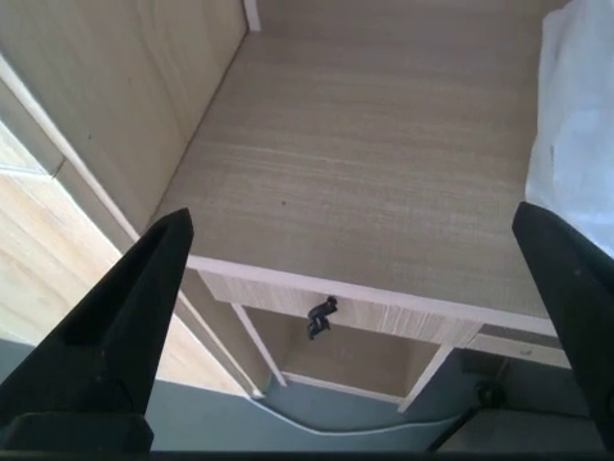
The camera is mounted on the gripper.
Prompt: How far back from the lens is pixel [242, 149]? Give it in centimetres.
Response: It's 43.4 cm away.

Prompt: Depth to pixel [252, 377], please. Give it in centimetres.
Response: About 85.1 cm.

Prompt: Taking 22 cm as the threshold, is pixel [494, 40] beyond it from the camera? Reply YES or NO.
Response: YES

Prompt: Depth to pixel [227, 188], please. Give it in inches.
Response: Roughly 16.0 in.

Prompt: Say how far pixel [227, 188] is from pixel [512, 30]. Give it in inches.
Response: ~16.6 in

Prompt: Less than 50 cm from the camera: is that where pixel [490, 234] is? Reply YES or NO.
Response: YES

